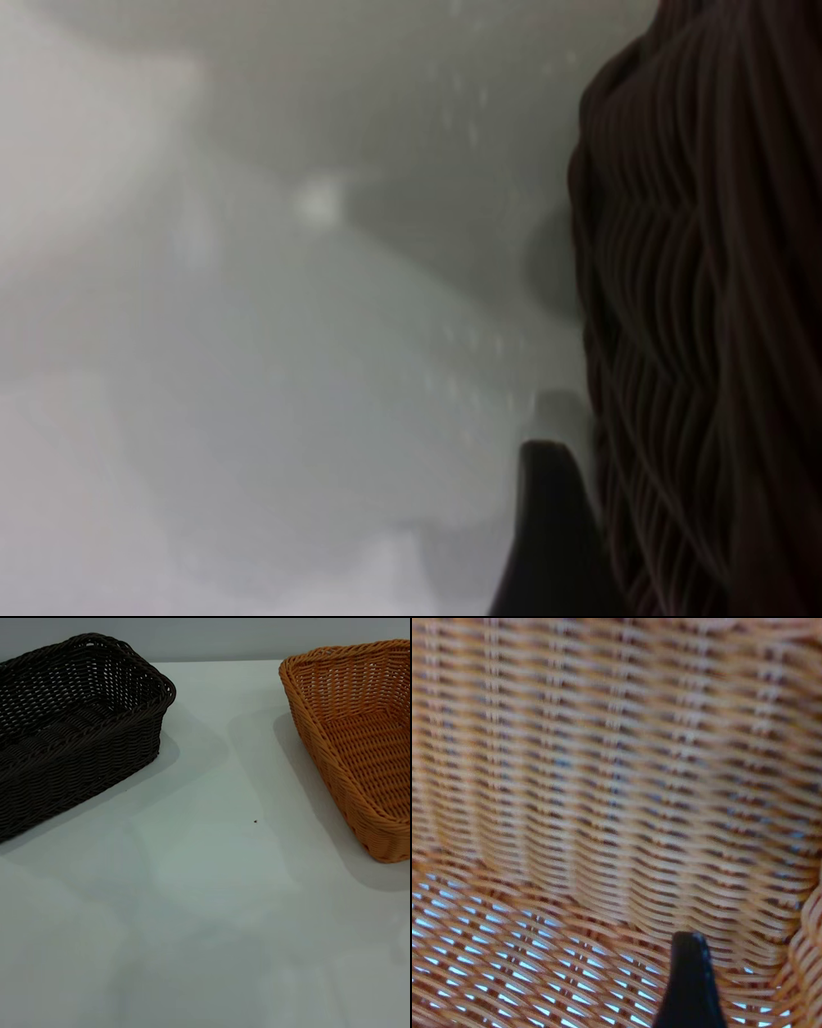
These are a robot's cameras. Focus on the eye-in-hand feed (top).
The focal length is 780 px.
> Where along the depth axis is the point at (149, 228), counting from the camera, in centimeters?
Approx. 14.2 centimeters
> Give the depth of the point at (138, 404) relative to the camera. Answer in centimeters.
Approx. 15.0 centimeters
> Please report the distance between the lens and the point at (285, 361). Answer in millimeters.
Approx. 154 millimeters
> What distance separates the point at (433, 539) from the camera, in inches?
Approx. 6.7 inches
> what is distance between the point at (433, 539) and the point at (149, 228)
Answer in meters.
Approx. 0.087 meters
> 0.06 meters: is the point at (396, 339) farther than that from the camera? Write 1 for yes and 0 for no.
1
